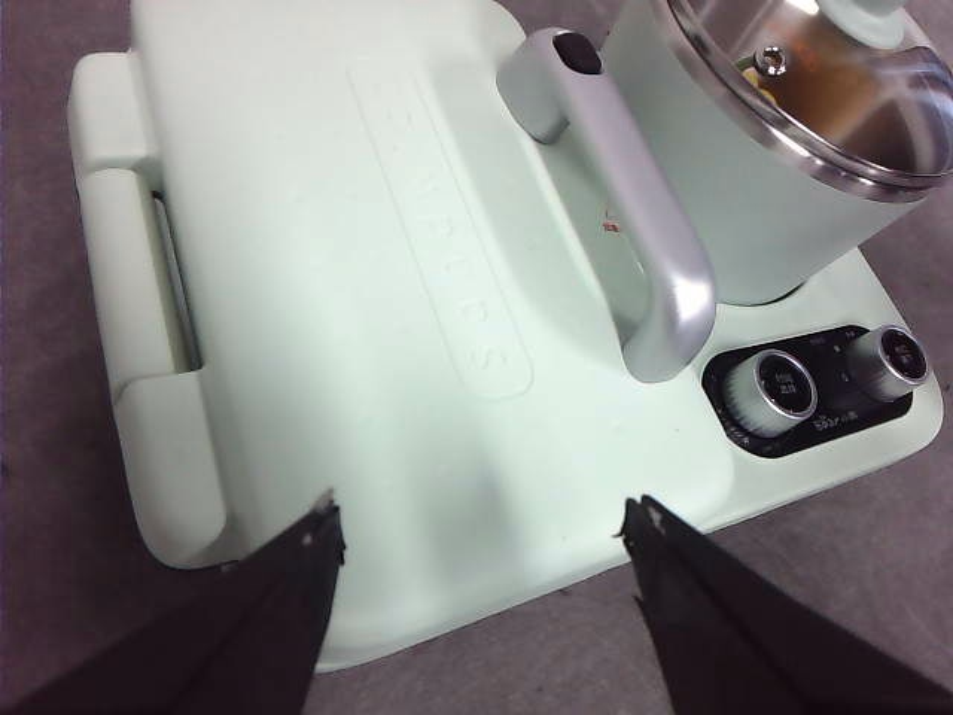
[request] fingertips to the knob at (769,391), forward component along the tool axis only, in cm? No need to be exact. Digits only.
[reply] 15
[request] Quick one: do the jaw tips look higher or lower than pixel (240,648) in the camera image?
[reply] higher
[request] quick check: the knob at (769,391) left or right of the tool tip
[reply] right
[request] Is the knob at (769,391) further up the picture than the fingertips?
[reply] yes
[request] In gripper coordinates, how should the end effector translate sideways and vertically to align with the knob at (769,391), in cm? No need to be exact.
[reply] 11 right and 4 down
